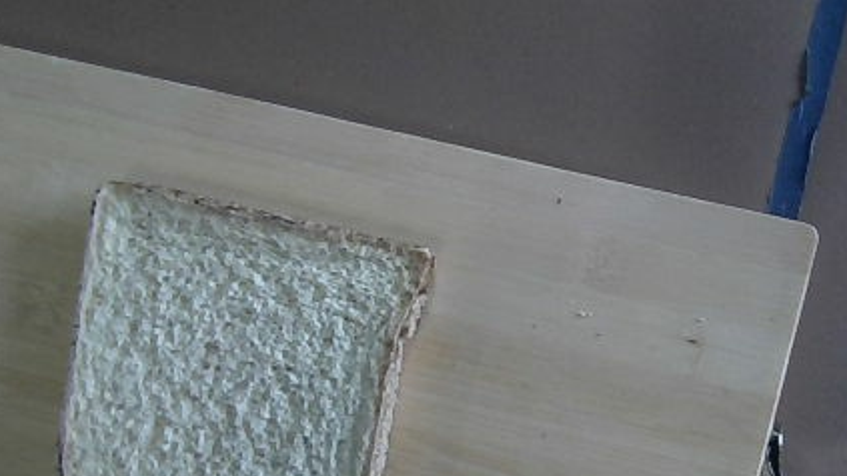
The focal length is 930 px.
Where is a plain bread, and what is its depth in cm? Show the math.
Location: (233, 409)
Endpoints: (67, 388), (385, 461)
Size in pixels = sqrt((385 - 67)^2 + (461 - 388)^2) = 326 px
True size ≈ 10.7 cm
Distance from the camera = focal length * true size / size in pixels = 930 * 10.7 / 326 = 30.5 cm
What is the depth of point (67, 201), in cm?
31.7
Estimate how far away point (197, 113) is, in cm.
31.3
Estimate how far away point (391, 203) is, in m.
0.306
